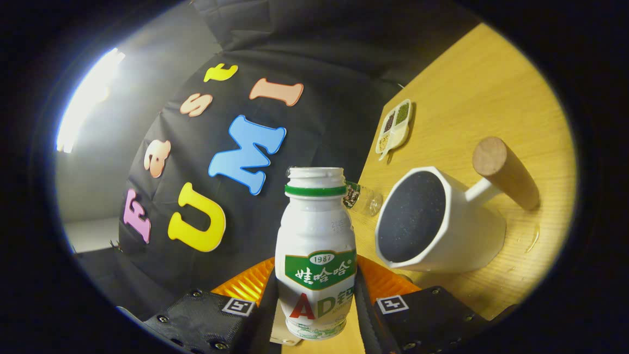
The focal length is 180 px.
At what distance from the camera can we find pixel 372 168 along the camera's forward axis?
517 mm

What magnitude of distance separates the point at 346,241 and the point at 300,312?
0.071 metres

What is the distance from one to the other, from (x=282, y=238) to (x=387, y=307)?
7.4 centimetres

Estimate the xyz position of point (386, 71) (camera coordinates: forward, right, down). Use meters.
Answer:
(0.839, 0.424, -0.739)

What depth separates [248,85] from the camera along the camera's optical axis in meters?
0.856

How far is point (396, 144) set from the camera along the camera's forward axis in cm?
37.9

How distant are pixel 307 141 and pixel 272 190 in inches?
11.96

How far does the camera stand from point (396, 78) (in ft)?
2.772

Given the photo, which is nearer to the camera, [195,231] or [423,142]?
[423,142]

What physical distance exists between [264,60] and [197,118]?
588mm

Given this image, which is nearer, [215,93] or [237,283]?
[237,283]

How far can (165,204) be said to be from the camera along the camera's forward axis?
0.694m

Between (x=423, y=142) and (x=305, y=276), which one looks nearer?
(x=305, y=276)

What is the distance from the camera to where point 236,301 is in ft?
0.192

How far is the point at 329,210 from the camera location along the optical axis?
0.331ft

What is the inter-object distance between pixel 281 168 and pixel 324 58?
0.845 meters

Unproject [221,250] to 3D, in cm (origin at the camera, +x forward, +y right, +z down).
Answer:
(68.3, -43.8, 38.1)

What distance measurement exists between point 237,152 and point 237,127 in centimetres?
15.5

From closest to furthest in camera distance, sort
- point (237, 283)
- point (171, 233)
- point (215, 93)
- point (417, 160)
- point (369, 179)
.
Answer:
1. point (237, 283)
2. point (417, 160)
3. point (369, 179)
4. point (171, 233)
5. point (215, 93)

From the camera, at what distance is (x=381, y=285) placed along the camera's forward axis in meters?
0.083

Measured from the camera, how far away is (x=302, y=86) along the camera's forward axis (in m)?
0.869

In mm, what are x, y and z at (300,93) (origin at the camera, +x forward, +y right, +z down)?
(861, -79, -513)

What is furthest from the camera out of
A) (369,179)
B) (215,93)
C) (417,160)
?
(215,93)
